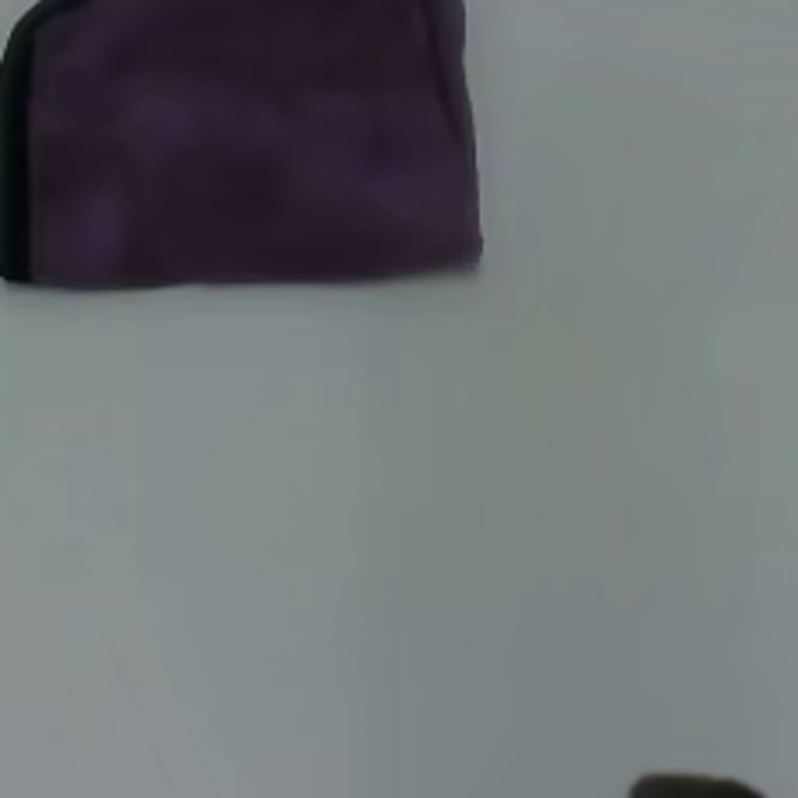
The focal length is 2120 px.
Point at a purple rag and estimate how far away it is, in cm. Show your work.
Position in the image: (239, 113)
Edges: (1, 87), (463, 87)
Span in pixels = 463 - 1 = 462 px
True span ≈ 12.6 cm
Depth = focal length × true span / span in pixels = 2120 × 12.6 / 462 = 57.8 cm
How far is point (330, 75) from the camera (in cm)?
58.1
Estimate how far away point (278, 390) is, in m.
0.542
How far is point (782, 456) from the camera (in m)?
0.531
